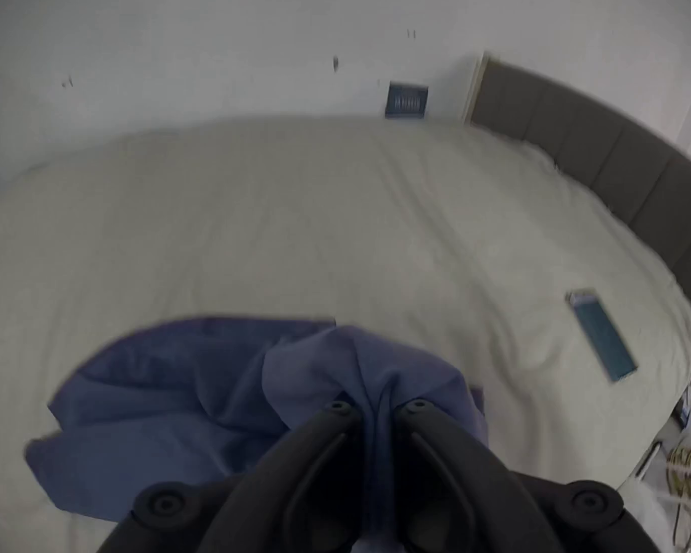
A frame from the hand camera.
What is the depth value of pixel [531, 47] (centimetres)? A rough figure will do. 85 cm.
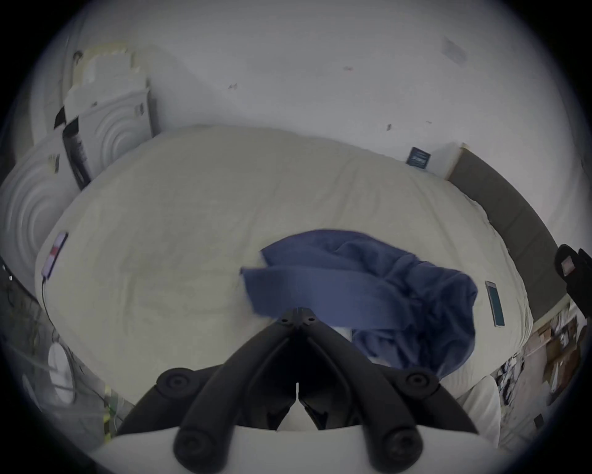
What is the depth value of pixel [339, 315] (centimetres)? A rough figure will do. 22 cm.
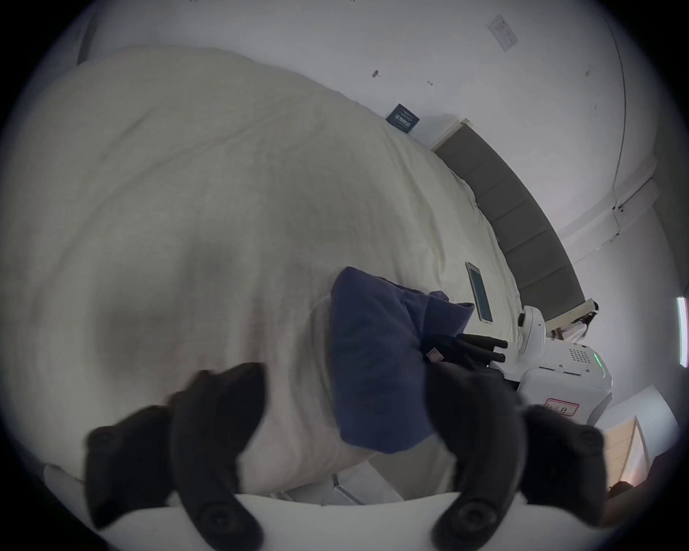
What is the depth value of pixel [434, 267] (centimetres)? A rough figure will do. 36 cm.
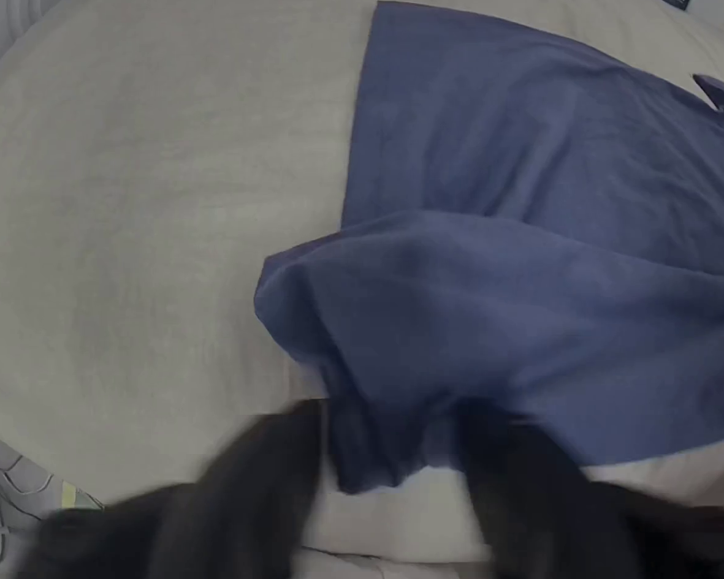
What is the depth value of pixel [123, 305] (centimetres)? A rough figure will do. 16 cm.
